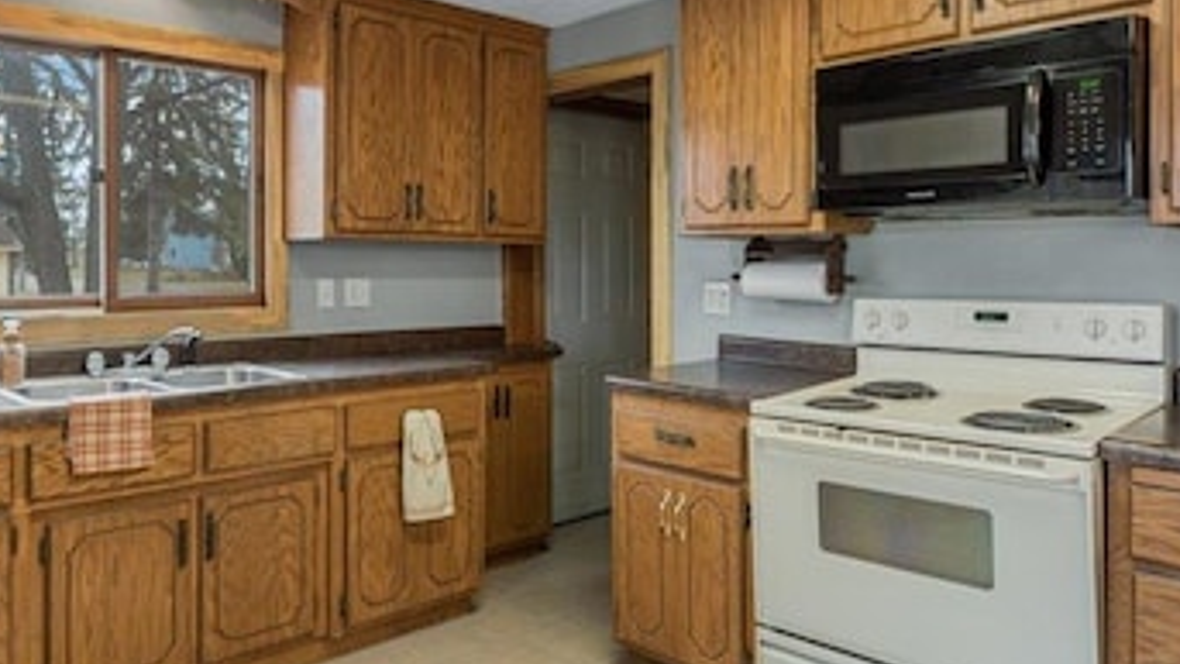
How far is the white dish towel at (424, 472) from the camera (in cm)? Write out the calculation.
Opposite edges: (423, 408), (428, 522)
Real size ≈ 38.9 cm
Size in pixels = √((428 - 423)² + (522 - 408)²) = 114 px
Focal length ≈ 930 px
Depth = focal length · real size / size in pixels = 930 · 38.9 / 114 = 317.3 cm
